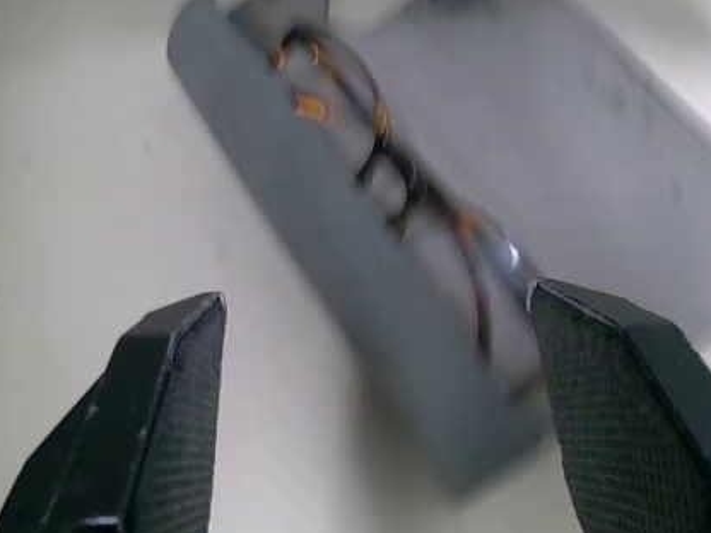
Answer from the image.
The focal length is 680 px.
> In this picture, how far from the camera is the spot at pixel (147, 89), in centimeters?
That's 21.5 cm.
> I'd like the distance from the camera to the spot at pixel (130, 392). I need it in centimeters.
It's 6.7 cm away.
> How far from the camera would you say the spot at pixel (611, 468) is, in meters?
Maybe 0.077 m.
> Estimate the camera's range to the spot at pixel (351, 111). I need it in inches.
Around 8.6 in.
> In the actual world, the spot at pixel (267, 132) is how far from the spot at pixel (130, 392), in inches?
5.2 in
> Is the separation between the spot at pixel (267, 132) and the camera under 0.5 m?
yes
